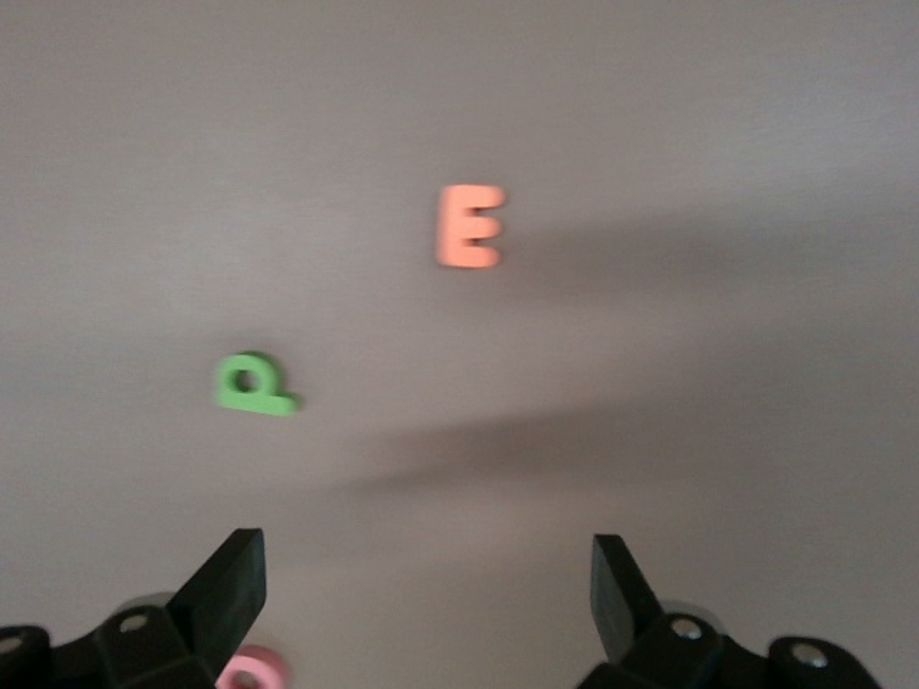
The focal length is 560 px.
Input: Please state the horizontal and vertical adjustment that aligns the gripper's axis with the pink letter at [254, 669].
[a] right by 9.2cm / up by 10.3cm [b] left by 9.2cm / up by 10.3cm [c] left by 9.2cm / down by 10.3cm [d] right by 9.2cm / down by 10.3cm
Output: c
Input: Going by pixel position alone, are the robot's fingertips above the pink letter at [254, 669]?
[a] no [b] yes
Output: b
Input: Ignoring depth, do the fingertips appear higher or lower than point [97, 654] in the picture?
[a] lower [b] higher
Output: b
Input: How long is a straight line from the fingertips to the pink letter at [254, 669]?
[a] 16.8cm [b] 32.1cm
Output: a
